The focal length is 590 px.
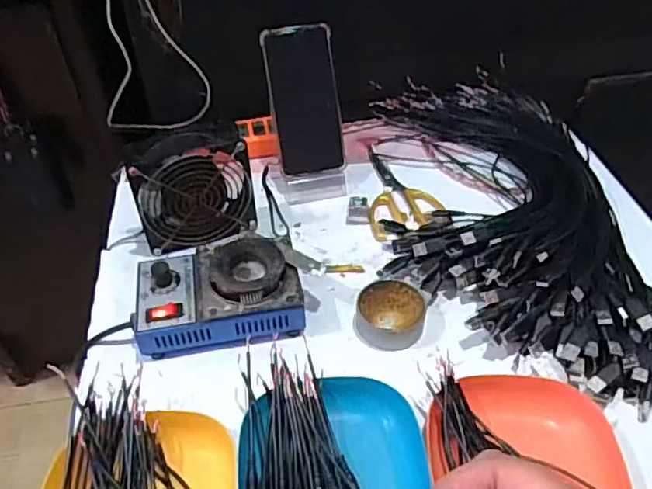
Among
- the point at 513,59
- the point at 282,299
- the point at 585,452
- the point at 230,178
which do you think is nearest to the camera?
the point at 585,452

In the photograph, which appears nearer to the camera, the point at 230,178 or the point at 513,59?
the point at 230,178

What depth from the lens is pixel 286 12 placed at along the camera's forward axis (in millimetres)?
724

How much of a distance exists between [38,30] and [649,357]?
712mm

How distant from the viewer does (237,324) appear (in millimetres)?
525

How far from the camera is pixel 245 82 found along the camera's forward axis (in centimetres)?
73.1

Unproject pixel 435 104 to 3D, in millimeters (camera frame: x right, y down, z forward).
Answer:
(144, -185, 776)

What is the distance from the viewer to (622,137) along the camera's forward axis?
33.56 inches

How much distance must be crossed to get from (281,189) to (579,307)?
358 millimetres

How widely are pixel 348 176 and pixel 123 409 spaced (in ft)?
1.257

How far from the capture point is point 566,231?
1.904 feet

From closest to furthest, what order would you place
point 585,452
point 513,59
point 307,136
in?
point 585,452 → point 307,136 → point 513,59

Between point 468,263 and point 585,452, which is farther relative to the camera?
point 468,263

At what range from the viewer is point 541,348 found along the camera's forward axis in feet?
1.617

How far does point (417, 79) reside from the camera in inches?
30.61

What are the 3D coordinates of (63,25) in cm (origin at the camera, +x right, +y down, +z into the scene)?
(-29.9, -25.0, 66.9)

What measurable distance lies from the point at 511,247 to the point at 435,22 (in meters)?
0.355

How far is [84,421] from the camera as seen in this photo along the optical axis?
44.8 cm

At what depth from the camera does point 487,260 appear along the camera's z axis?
1.815ft

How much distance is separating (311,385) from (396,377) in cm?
8.3

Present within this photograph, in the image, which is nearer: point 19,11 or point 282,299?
point 282,299

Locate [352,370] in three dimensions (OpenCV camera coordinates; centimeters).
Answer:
(2.4, 11.2, 52.4)

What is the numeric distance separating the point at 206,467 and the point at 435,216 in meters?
0.353
